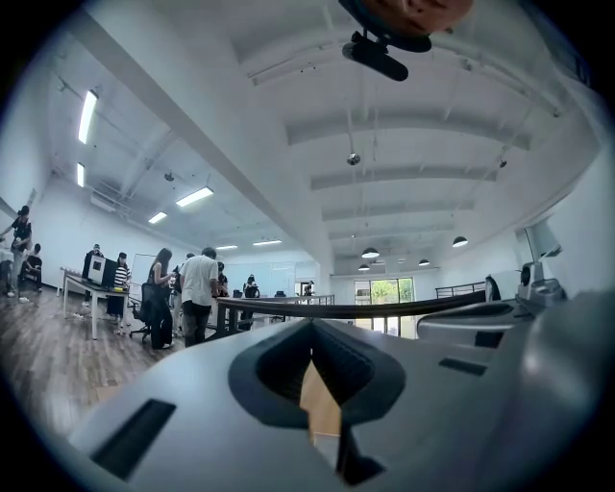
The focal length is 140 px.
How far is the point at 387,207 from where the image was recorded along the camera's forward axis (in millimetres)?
3936

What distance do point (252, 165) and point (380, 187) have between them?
121.71 inches

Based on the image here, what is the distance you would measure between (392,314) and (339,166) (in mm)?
2969

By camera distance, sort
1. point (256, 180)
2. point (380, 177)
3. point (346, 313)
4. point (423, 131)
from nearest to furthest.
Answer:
point (346, 313), point (256, 180), point (423, 131), point (380, 177)

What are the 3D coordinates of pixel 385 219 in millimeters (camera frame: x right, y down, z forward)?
(2484, -854, 4266)

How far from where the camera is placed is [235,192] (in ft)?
11.140

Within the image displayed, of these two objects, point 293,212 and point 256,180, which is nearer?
point 256,180

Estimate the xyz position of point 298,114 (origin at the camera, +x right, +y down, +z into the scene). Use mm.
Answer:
(-147, -2042, 1792)

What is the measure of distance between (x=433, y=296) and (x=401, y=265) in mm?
1815

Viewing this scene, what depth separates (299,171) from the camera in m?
2.721

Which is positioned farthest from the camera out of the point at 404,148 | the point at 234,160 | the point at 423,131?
the point at 404,148

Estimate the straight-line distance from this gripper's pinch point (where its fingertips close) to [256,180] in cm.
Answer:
162.4

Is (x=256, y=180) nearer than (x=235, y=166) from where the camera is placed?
No

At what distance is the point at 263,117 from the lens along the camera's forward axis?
1465 mm

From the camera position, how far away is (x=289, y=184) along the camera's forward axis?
2280 mm

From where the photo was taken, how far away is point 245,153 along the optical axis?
1243 mm

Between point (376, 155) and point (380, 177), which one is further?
point (380, 177)

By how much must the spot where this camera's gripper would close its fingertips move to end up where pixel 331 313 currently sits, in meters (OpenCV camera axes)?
(0.128, 0.345, 0.694)

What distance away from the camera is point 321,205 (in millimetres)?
4044

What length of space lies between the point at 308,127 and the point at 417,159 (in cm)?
232.9

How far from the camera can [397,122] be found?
166.3cm

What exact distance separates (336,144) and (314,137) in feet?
1.616

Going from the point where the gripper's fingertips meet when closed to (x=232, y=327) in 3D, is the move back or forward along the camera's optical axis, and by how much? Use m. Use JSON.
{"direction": "forward", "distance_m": 0.887}

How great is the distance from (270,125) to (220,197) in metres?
2.647

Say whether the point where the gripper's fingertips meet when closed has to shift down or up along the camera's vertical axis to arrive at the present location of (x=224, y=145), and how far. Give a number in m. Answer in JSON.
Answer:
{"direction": "up", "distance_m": 0.904}

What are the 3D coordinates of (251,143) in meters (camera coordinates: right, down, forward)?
(-0.608, -1.105, 1.311)

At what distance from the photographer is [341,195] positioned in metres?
3.620
